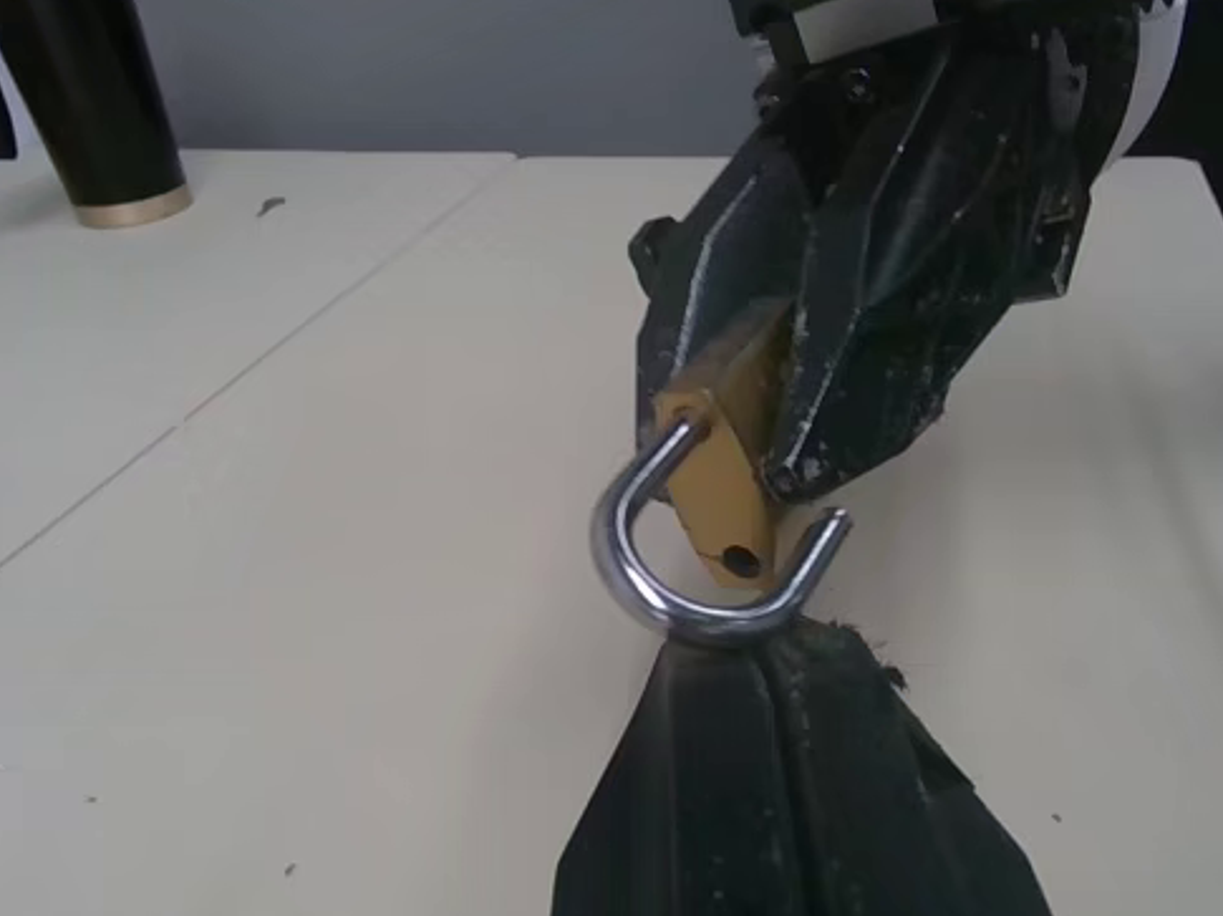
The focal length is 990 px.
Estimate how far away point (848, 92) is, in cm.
11.9
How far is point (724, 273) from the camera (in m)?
0.11
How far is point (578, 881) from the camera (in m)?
0.06
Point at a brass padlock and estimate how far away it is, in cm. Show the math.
Location: (732, 384)
Edges: (713, 577), (723, 335)
Size in the image = √((723 − 713)² + (577 − 335)²) = 242 px
Actual size ≈ 2.5 cm
Distance from the camera = focal length × actual size ÷ size in the image = 990 × 2.5 ÷ 242 = 10.2 cm
